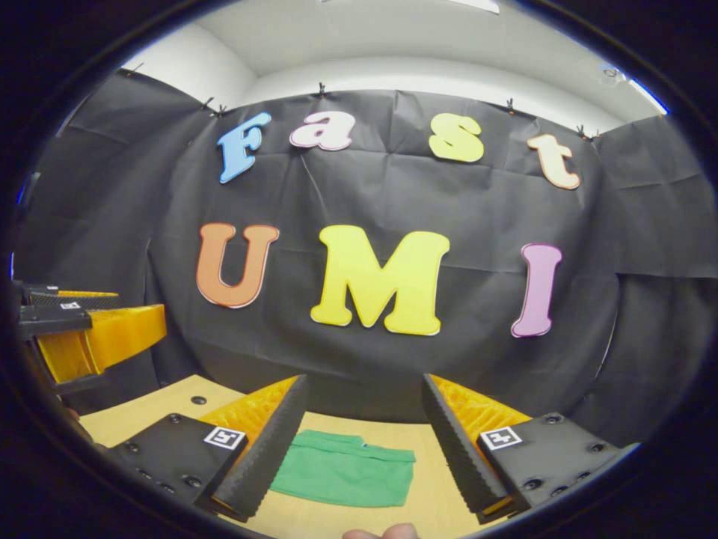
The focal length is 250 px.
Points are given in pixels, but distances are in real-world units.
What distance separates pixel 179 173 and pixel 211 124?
0.30 meters

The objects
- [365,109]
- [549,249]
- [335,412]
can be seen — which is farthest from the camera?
[365,109]

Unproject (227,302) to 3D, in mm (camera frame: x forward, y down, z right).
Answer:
(667, 116, -415)

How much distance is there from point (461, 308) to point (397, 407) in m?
0.38

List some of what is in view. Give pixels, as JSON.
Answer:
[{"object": "shirt", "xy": [340, 471]}]

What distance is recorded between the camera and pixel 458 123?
0.66m

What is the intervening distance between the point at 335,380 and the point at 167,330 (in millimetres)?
677

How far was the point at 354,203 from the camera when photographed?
669 millimetres

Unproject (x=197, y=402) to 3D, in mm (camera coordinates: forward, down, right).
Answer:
(518, 478, -526)

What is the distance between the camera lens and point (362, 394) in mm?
605

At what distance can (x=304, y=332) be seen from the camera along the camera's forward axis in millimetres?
635

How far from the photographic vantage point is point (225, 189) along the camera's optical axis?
714mm

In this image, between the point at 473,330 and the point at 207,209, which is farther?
the point at 207,209

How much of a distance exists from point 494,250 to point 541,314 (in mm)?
259

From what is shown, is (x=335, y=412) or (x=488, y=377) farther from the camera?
(x=335, y=412)

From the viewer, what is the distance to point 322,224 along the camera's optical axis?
0.67 m

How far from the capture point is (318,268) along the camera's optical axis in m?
0.65

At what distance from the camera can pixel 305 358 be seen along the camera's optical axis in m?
0.63
